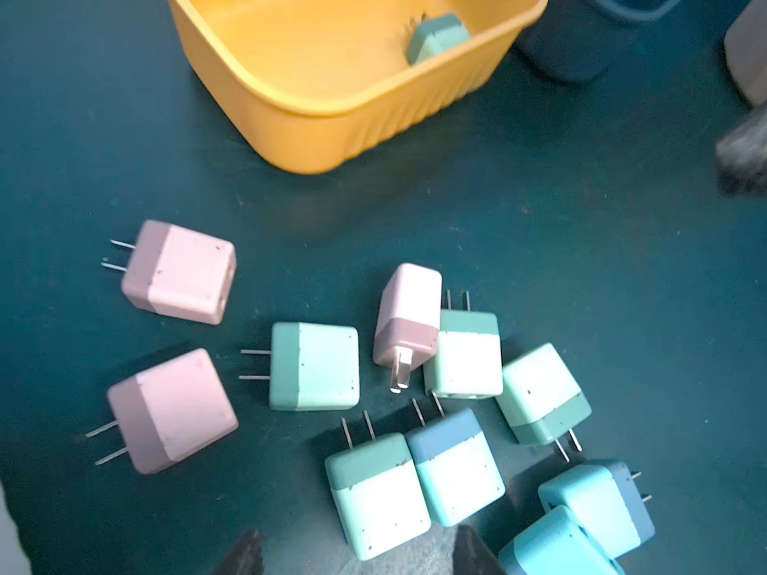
Q: How far must the jaws travel forward to reach the level of the teal-blue plug at (442, 32)?
A: about 25.0 cm
Q: The gripper must shift which way to line up with the teal-blue plug at (442, 32), left or right?
A: right
Q: By how much should the gripper move forward to bring its tips level with the yellow bin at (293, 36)?
A: about 25.1 cm
Q: Shift the hand to face the yellow bin: how much over and up or down?
A: left by 4.6 cm, then up by 13.5 cm
